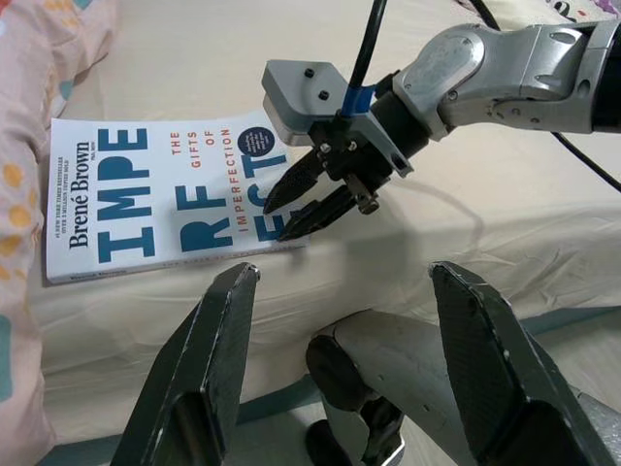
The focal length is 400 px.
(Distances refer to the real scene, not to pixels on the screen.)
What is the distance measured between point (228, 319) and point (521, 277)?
45.2 centimetres

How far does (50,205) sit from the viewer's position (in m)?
0.289

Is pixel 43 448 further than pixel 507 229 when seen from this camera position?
No

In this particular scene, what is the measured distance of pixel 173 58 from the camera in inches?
18.10

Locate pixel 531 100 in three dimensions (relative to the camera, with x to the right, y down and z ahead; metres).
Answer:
(0.125, -0.076, 0.227)

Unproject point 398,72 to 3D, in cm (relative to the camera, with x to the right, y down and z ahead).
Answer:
(5.9, -11.2, 27.8)

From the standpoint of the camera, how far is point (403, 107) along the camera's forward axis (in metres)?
0.267

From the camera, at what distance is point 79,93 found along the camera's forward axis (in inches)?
15.78

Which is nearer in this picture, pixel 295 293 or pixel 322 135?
pixel 322 135

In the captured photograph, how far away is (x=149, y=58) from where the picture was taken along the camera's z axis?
455mm

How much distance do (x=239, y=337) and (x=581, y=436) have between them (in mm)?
65

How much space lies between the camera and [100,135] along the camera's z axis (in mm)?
324

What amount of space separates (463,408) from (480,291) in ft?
0.083

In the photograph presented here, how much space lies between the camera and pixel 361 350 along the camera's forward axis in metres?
0.384

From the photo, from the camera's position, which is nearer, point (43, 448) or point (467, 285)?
point (467, 285)

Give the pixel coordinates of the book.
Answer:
(146, 205)

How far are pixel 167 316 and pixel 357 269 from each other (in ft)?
0.514

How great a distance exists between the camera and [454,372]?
0.300ft
